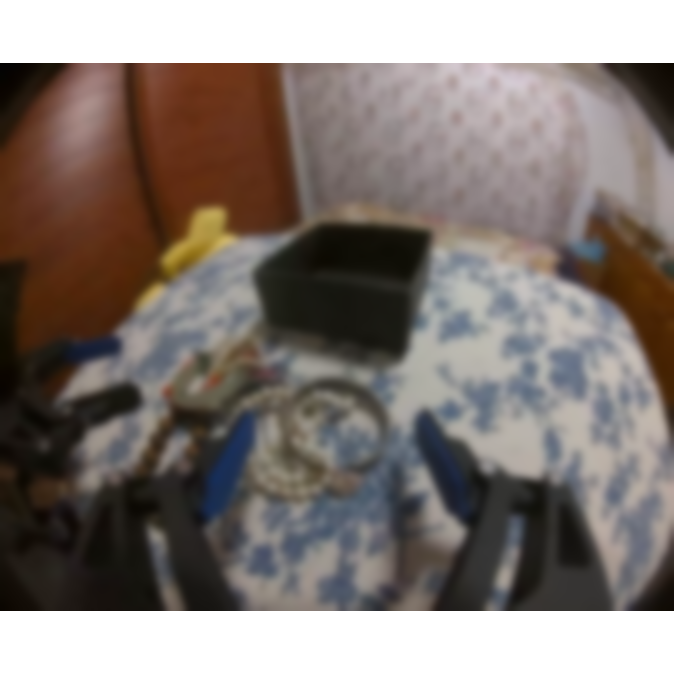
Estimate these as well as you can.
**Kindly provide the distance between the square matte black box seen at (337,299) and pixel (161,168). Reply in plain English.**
About 90.1 centimetres apart.

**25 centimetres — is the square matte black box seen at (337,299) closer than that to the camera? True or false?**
true

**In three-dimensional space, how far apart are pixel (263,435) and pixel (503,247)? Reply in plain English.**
The distance is about 125.3 centimetres.

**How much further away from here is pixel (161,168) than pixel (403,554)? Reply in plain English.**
46.6 centimetres behind.

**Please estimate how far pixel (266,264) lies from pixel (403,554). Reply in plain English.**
22.6 centimetres or so.

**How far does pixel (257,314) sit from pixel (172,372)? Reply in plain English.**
About 10.2 centimetres.

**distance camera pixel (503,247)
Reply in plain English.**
The camera is 95.1 centimetres from pixel (503,247).

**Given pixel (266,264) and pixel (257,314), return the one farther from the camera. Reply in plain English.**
The farther one is pixel (257,314).

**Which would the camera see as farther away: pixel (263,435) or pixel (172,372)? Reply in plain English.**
Pixel (172,372) is farther.

